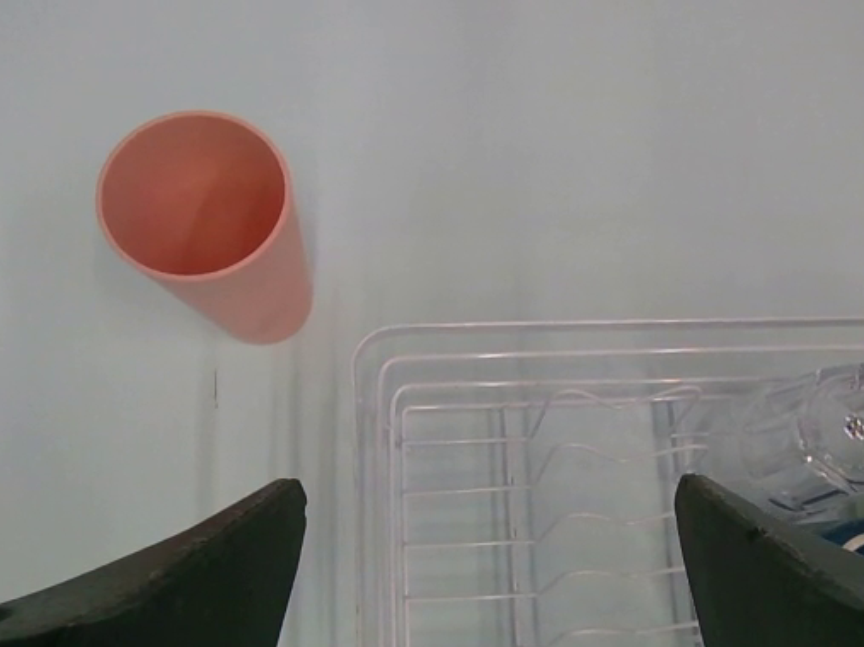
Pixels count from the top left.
Does moving the salmon-pink cup to the image centre require increasing its x-coordinate?
Answer:
Yes.
After the wrist spins the camera 180 degrees about its viewing axis, where does the salmon-pink cup appear, right or left?
Answer:
Right.
